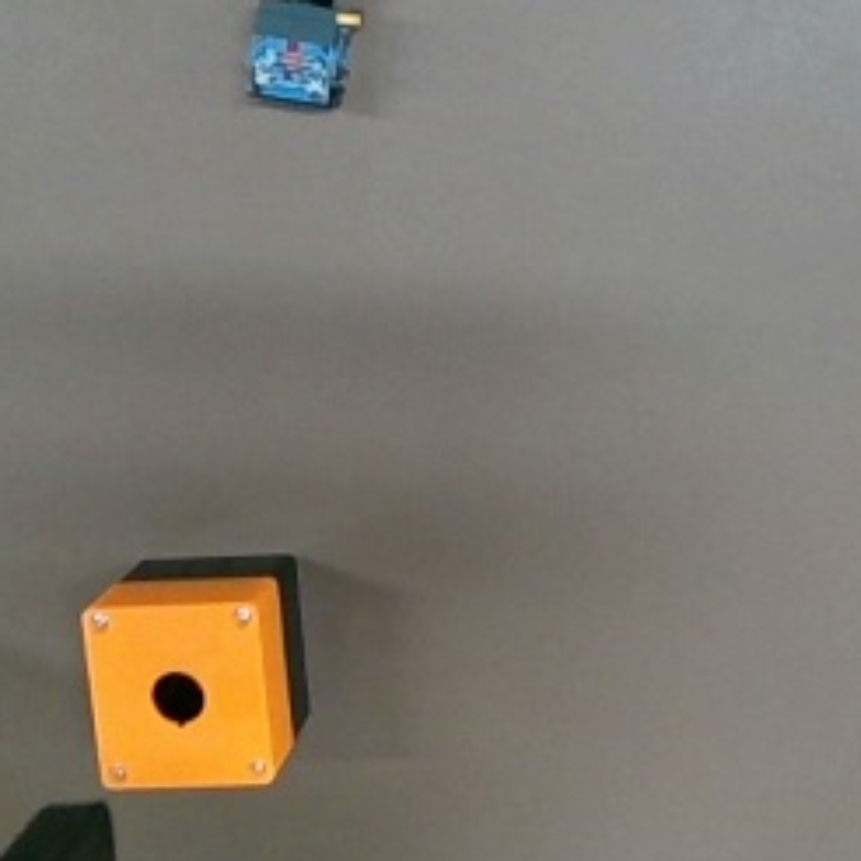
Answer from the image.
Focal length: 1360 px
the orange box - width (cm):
8.6
